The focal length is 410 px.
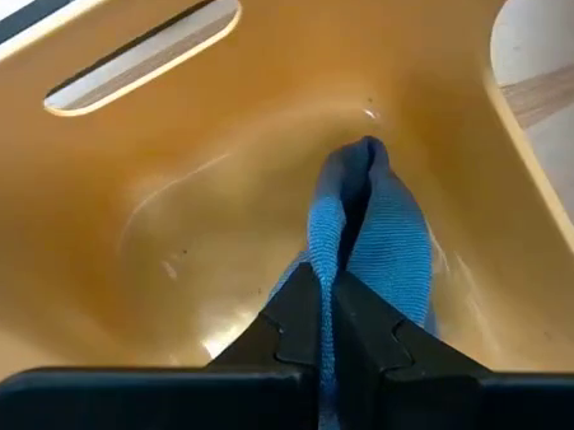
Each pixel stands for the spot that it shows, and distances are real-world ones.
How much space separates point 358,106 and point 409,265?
6.4 cm

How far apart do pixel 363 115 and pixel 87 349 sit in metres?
0.125

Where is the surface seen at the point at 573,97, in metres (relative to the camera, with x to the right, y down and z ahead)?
(0.104, -0.043, 0.150)

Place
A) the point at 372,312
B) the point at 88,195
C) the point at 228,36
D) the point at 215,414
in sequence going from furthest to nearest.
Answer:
the point at 88,195 > the point at 228,36 > the point at 372,312 > the point at 215,414

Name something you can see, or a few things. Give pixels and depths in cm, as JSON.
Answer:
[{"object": "small blue cloth", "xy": [371, 246], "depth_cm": 11.1}]

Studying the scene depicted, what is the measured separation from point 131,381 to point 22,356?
98mm

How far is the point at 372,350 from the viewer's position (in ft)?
0.207

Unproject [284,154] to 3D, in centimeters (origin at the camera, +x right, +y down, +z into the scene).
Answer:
(-0.1, -2.2, 15.2)

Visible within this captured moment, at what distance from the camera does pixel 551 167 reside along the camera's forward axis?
149 mm

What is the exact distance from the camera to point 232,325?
15.1cm

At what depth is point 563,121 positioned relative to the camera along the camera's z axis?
0.491 feet

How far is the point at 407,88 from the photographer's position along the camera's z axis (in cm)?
12.9

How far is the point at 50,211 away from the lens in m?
0.121

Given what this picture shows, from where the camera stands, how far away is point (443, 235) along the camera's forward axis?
14.8 cm

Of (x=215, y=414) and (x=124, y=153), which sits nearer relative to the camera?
(x=215, y=414)

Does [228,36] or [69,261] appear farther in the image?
[69,261]

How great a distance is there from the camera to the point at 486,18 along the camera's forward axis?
3.37 inches

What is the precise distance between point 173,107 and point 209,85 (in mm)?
12
